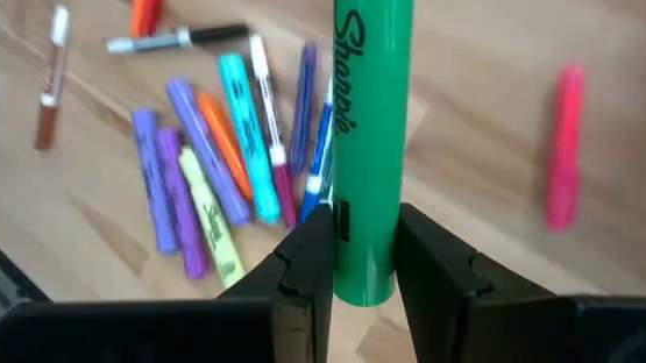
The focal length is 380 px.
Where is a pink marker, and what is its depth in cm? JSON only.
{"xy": [563, 144], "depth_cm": 20.4}
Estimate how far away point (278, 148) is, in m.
0.265
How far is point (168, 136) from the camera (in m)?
0.295
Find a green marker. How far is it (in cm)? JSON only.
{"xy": [367, 119], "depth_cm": 8.2}
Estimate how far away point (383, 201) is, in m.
0.088
